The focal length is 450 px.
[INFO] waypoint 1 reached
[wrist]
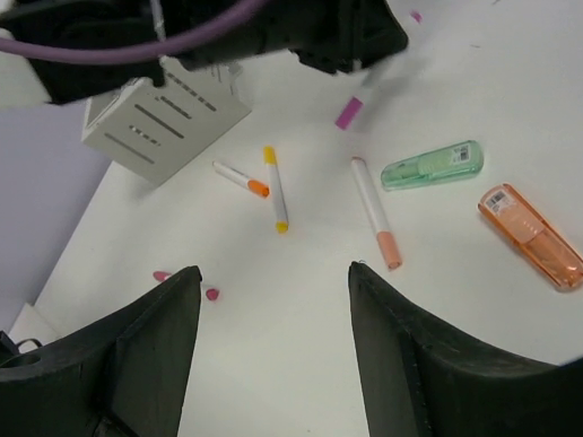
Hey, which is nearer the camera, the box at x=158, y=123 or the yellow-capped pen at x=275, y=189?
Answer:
The yellow-capped pen
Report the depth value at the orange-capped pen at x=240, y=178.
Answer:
About 0.53 metres
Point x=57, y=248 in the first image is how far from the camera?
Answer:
About 0.80 metres
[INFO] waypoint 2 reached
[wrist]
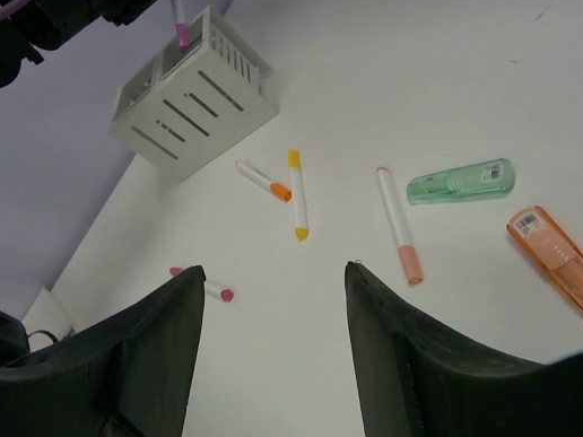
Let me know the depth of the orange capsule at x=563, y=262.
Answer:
About 0.28 metres
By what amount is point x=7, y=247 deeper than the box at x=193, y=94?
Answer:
About 0.19 metres
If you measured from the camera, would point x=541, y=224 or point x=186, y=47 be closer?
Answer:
Point x=541, y=224
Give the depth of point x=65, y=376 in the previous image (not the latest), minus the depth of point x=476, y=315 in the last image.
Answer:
-0.24 metres
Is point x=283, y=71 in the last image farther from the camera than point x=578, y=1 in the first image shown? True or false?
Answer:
True
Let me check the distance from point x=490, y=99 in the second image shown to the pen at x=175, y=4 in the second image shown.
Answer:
About 0.39 metres
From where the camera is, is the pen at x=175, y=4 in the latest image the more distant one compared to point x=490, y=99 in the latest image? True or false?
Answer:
True
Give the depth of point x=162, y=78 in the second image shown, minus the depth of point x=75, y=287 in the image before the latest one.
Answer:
-0.16 metres
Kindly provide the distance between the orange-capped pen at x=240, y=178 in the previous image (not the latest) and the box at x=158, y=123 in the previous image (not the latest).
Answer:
About 0.15 metres
